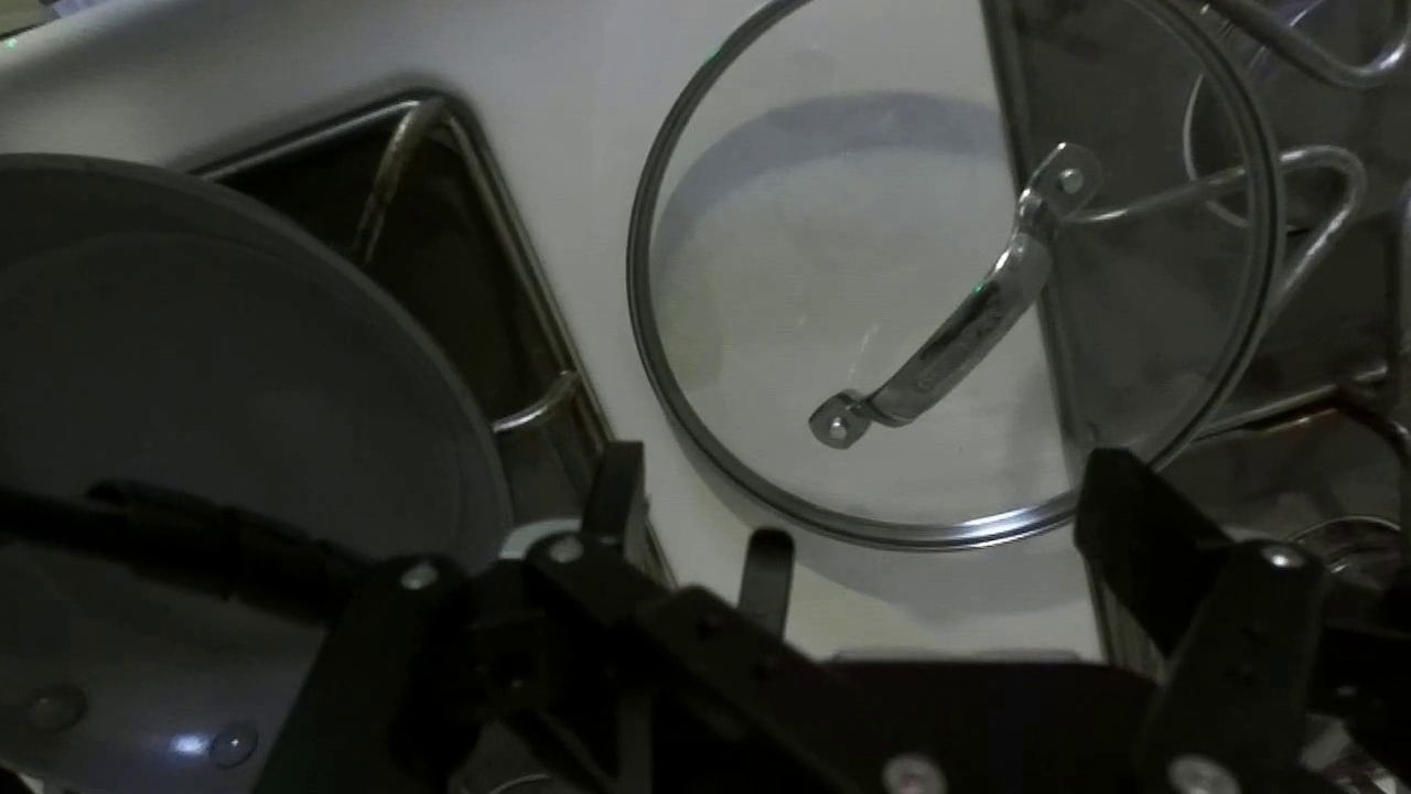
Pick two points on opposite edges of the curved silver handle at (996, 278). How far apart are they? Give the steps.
Real size ≈ 14.0 cm
Endpoints: (841, 448), (1100, 165)
Apparent size = √((1100 - 841)² + (448 - 165)²) = 384 px
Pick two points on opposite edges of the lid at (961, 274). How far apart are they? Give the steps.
Real size ≈ 23.5 cm
Endpoints: (628, 274), (1271, 274)
Apparent size = 1271 - 628 = 643 px
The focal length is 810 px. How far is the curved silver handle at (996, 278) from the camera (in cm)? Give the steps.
Depth = focal length · real size / apparent size = 810 · 14.0 / 384 = 29.5 cm
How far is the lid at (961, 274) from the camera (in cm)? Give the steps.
Depth = focal length · real size / apparent size = 810 · 23.5 / 643 = 29.6 cm
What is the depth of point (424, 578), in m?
0.106
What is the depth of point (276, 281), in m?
0.240
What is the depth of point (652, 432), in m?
0.319
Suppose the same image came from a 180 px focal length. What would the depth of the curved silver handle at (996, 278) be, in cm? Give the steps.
Depth = focal length · real size / apparent size = 180 · 14.0 / 384 = 6.6 cm
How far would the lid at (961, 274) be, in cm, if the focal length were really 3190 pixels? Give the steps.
Depth = focal length · real size / apparent size = 3190 · 23.5 / 643 = 116.6 cm
